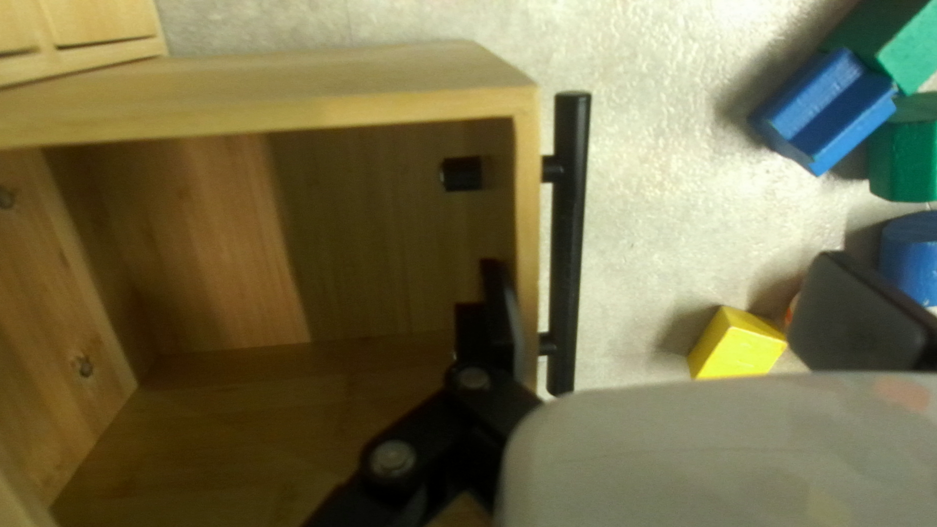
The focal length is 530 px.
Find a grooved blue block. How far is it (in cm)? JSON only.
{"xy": [824, 107], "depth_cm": 22.6}
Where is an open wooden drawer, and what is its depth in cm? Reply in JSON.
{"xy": [527, 229], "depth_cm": 12.4}
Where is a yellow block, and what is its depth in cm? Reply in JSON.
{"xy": [734, 344], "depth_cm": 28.4}
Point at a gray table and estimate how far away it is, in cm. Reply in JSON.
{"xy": [654, 195], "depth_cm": 27.3}
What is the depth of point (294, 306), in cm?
28.2
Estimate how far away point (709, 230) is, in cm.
28.3
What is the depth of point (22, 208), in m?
0.20
